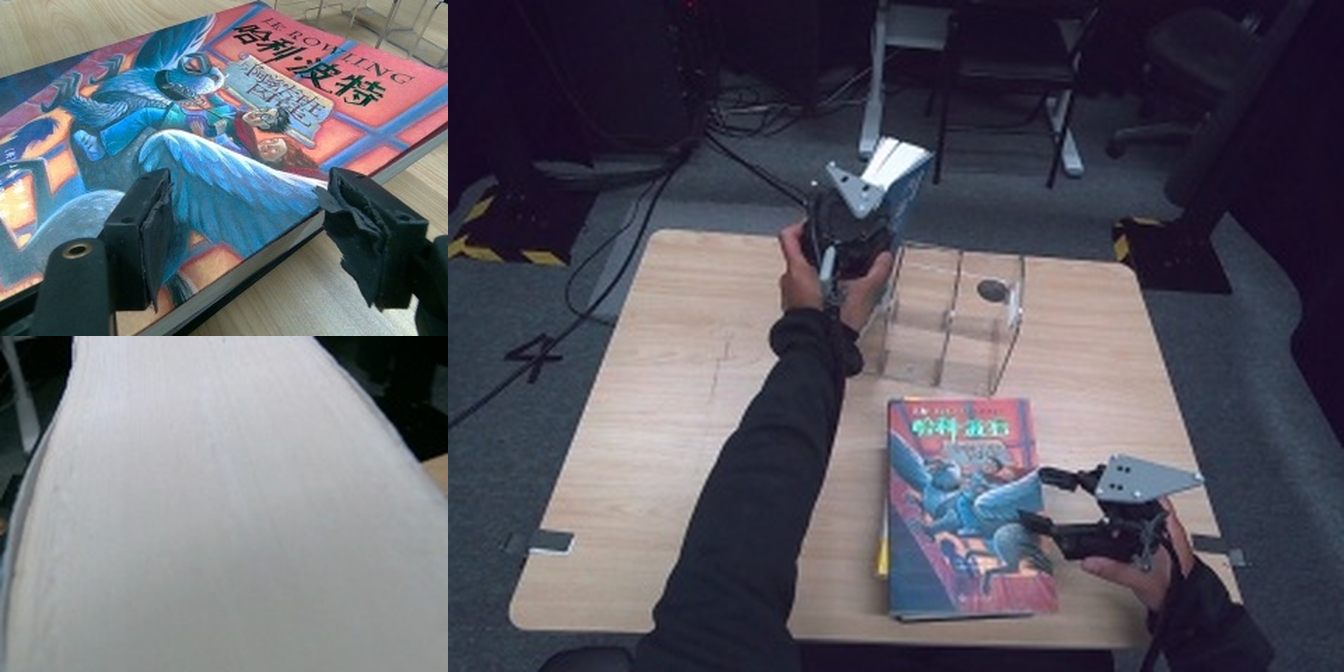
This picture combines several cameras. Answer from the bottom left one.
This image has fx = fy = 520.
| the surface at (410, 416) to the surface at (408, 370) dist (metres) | 0.15 |
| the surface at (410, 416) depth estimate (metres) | 1.57 |
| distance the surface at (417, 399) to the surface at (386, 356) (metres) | 0.16 |
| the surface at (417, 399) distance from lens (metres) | 1.54 |
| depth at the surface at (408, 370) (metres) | 1.47 |
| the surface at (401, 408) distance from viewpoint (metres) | 1.56 |
